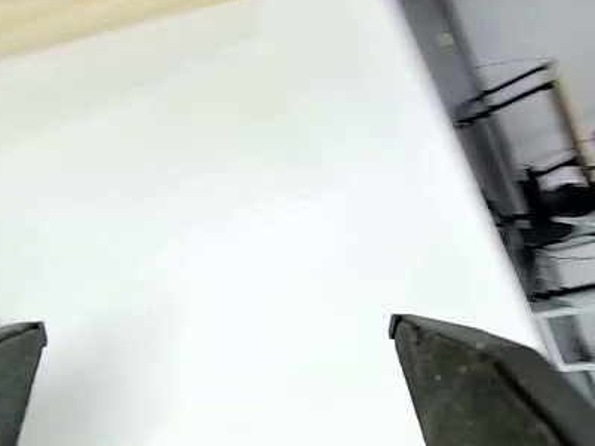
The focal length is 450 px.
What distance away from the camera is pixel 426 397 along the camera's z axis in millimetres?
88

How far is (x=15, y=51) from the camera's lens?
115 millimetres

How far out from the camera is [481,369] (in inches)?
2.77

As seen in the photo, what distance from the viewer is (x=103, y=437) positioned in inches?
3.81

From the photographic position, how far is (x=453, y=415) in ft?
0.252

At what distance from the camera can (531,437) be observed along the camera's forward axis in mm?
60

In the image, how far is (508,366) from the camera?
0.221ft
